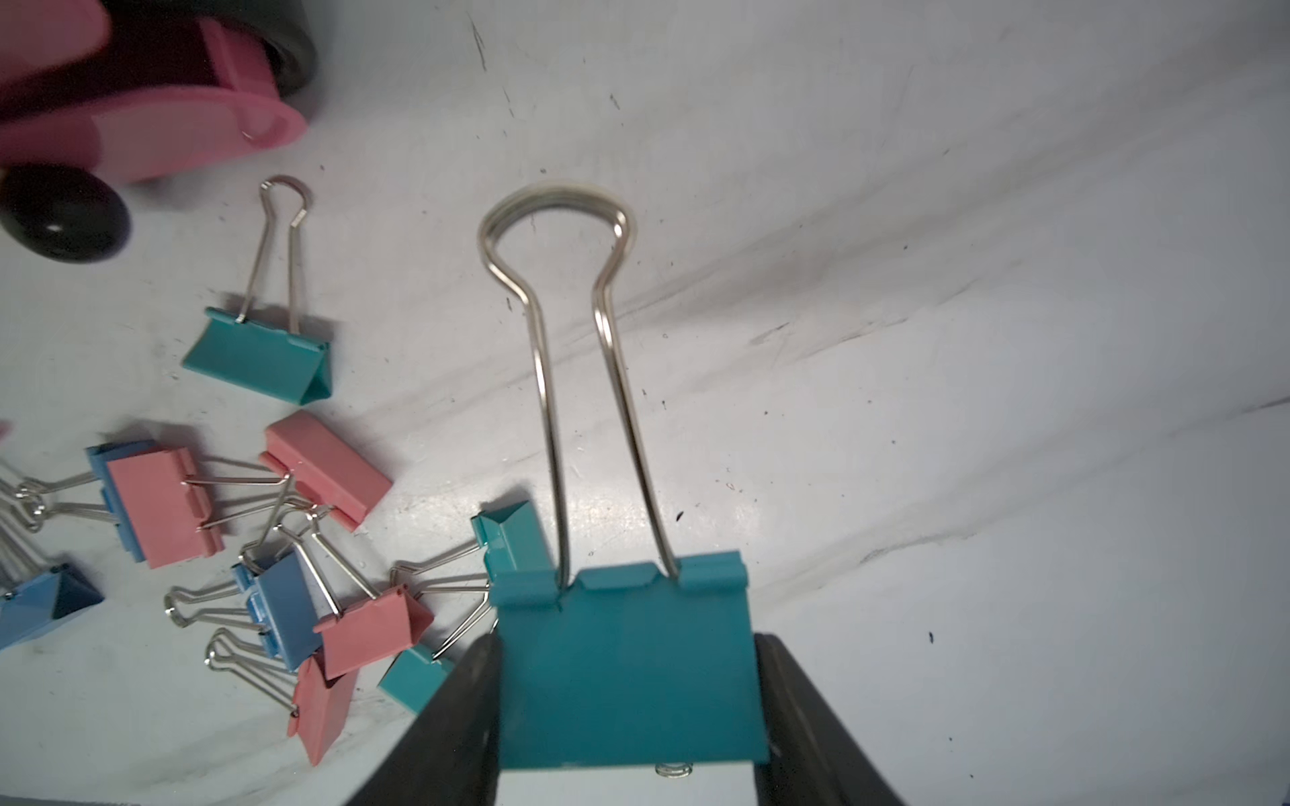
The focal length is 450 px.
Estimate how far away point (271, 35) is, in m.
0.136
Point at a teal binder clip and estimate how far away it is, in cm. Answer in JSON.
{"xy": [248, 354], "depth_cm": 17.5}
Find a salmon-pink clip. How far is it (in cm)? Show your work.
Location: (320, 698)
Opposite edges: (293, 703), (346, 717)
Span in pixels = √((346 − 293)² + (717 − 703)²) = 55 px
Actual span ≈ 2.7 cm
Distance from the camera = focal length × actual span ÷ span in pixels = 450 × 2.7 ÷ 55 = 22.1 cm
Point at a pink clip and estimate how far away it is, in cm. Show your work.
Location: (338, 479)
Opposite edges: (299, 492), (342, 441)
Span in pixels = √((342 − 299)² + (492 − 441)²) = 67 px
Actual span ≈ 2.7 cm
Distance from the camera = focal length × actual span ÷ span in pixels = 450 × 2.7 ÷ 67 = 18.1 cm
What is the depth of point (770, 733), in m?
0.080
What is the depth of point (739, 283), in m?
0.169
